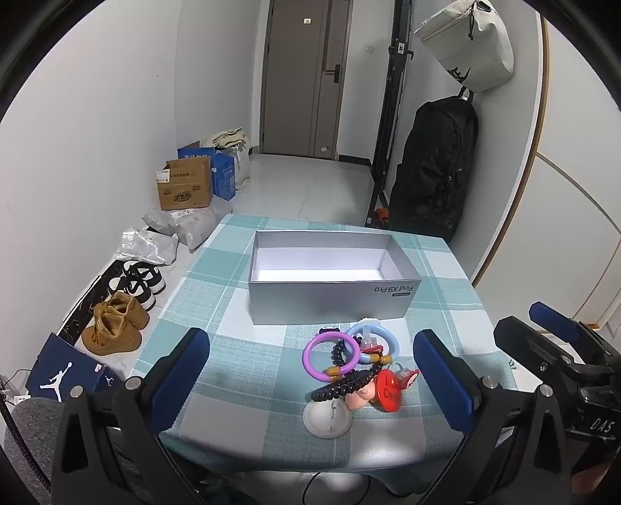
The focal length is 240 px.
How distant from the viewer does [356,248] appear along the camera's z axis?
1.046 feet

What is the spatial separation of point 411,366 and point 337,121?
249.2cm

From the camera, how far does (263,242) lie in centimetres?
29.6

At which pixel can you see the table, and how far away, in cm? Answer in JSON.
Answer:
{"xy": [233, 279], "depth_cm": 30.2}

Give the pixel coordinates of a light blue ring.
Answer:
(374, 341)

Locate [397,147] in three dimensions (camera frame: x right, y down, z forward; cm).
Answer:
(51.9, -69.8, 123.5)

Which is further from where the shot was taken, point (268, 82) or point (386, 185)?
point (268, 82)

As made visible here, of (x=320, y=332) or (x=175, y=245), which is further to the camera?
(x=175, y=245)

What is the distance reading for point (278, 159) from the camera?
2275 millimetres

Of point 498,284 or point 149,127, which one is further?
point 149,127

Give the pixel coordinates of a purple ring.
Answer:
[330, 357]

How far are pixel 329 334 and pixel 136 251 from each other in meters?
0.98

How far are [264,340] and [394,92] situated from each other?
3.560 ft

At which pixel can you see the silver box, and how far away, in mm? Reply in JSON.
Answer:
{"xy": [334, 306], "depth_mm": 244}

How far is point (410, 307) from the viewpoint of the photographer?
11.36 inches

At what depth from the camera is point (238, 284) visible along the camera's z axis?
296 mm

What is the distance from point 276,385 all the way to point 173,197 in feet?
3.64

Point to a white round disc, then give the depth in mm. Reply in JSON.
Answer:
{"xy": [327, 419], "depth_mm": 173}

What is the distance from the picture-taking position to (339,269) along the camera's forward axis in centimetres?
33.4

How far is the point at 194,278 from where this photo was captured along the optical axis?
29.4cm

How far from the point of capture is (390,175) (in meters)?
1.37

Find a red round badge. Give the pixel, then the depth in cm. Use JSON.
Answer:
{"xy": [388, 392], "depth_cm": 17.8}

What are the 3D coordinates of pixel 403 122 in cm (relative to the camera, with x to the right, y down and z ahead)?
(53.4, -81.2, 112.0)
